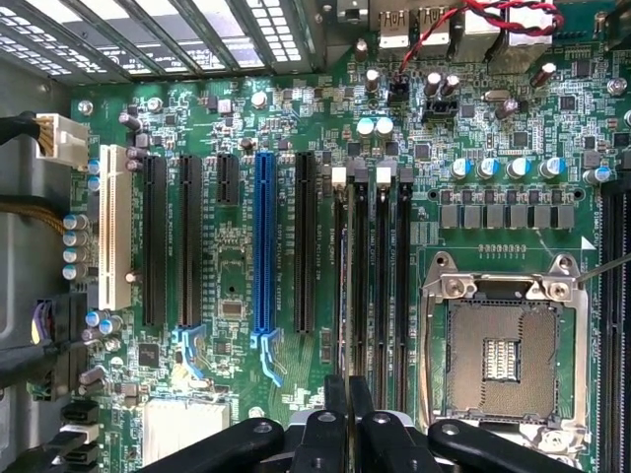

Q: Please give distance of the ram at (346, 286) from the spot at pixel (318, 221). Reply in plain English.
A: My estimate is 0.04 m.
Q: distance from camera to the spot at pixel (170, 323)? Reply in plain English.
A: Looks like 0.21 m.
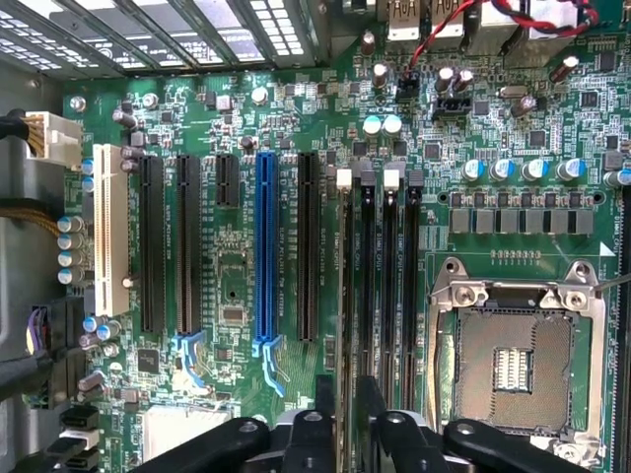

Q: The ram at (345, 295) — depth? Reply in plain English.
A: Estimated at 0.19 m.
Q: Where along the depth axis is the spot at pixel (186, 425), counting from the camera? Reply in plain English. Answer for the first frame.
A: It's about 0.20 m away.
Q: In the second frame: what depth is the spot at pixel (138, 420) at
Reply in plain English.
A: 0.21 m, roughly.
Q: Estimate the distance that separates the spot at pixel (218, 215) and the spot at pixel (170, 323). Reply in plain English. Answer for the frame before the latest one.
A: ~0.06 m
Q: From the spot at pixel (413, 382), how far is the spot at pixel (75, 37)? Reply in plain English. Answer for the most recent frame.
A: Roughly 0.21 m in a straight line.
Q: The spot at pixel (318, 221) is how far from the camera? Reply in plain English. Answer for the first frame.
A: It's roughly 0.20 m from the lens.
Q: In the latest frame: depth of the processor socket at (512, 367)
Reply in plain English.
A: Close to 0.18 m.
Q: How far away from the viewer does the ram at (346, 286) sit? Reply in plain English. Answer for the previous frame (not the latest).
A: About 0.19 m from the camera.
